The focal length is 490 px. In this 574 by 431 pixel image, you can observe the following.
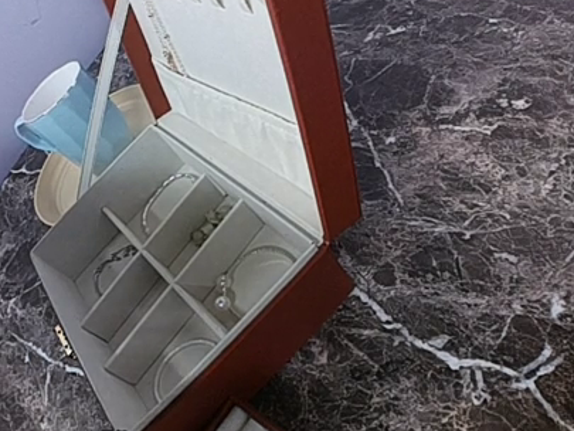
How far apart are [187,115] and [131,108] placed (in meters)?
0.186

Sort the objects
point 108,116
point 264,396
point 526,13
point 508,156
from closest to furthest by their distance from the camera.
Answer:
point 264,396
point 508,156
point 526,13
point 108,116

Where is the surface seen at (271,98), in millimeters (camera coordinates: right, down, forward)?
(-8, -66, 271)

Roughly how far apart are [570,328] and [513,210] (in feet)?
0.291

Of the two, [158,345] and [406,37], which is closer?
[158,345]

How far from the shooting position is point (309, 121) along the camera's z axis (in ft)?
0.732

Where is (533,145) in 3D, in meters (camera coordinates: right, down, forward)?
(0.179, -0.049, 0.320)

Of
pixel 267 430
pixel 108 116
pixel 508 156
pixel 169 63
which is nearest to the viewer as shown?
pixel 267 430

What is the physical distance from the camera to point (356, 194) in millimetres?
271

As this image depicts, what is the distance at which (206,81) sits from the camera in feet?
1.078

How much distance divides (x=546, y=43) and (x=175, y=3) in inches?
12.02

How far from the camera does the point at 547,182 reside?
11.81 inches

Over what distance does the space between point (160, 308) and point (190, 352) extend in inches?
1.54

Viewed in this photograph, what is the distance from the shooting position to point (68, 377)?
0.377 metres

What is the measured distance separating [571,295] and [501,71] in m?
0.199

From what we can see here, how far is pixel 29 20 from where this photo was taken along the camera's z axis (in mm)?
666

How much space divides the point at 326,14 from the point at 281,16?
0.025 metres

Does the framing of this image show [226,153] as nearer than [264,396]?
No

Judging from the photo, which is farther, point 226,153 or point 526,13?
point 526,13

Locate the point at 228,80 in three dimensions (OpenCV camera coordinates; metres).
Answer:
(-0.036, -0.086, 0.299)

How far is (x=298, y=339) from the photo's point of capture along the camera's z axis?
1.004 feet

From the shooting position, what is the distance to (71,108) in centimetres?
42.5

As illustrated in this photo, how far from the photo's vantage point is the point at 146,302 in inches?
14.98
